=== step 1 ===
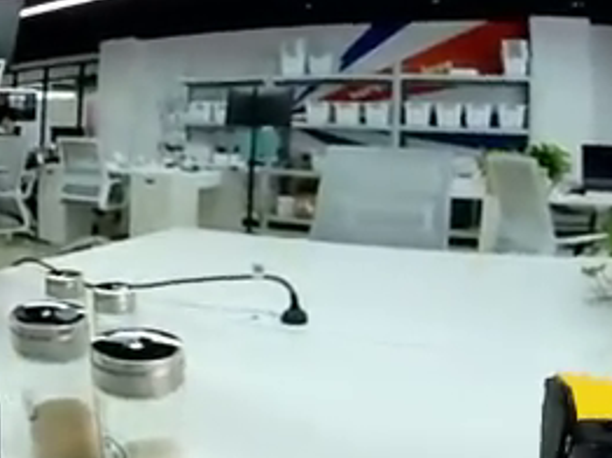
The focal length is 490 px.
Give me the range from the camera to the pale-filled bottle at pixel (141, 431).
Maybe 25.1 centimetres.
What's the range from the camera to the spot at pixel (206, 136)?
It's about 538.1 centimetres away.
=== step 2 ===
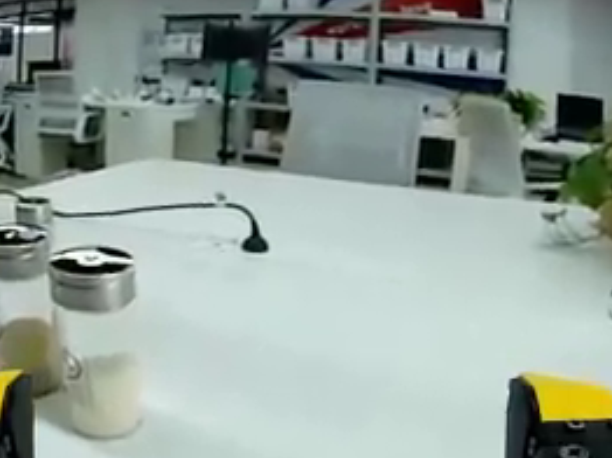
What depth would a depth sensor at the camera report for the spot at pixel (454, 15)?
About 465.9 centimetres.
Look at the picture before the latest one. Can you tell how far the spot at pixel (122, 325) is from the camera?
That's 47.2 centimetres.
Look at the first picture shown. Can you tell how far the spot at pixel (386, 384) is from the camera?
That's 49.4 centimetres.
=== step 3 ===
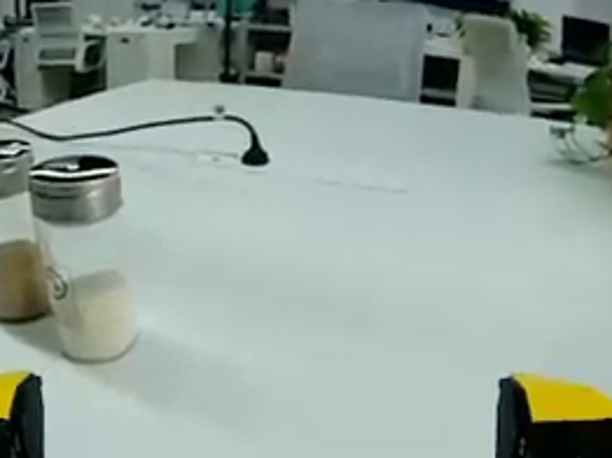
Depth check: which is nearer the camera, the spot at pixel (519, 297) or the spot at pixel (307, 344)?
Going with the spot at pixel (307, 344).
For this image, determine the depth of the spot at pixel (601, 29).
Approximately 266.9 centimetres.
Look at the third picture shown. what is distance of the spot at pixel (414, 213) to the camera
Roughly 54.2 centimetres.
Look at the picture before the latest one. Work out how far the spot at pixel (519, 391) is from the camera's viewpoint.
Somewhere near 10.8 centimetres.
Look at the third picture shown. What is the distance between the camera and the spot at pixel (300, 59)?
Roughly 157.3 centimetres.
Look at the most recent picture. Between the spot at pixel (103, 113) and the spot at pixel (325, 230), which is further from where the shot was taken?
The spot at pixel (103, 113) is more distant.
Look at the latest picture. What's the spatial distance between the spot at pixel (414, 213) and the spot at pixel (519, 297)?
18.2 centimetres or so.
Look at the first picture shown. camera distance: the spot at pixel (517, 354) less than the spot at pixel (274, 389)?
no
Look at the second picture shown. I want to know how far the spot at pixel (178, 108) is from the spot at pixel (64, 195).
I get 314.7 centimetres.
